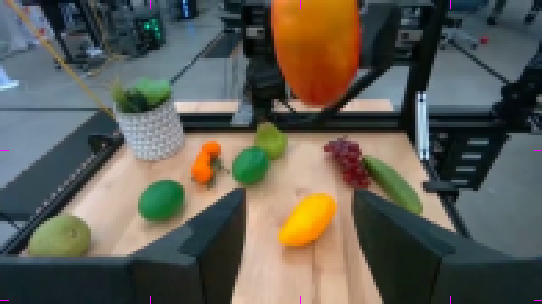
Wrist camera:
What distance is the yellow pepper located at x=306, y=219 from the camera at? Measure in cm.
42.0 cm.
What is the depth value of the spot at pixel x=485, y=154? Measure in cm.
67.2 cm.
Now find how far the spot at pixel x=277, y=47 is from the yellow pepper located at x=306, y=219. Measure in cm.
29.5 cm.
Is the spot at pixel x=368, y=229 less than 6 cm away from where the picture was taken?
Nope.
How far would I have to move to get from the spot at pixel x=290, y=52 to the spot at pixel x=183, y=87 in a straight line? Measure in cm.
326.9 cm.
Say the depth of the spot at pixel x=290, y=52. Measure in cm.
17.9 cm.
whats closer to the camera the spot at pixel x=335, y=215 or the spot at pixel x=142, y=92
The spot at pixel x=335, y=215.
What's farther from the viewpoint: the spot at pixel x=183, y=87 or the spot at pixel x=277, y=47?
The spot at pixel x=183, y=87.
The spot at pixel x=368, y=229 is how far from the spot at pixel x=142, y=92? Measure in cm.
60.2 cm.
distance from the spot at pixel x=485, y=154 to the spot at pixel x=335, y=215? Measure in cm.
47.2 cm.
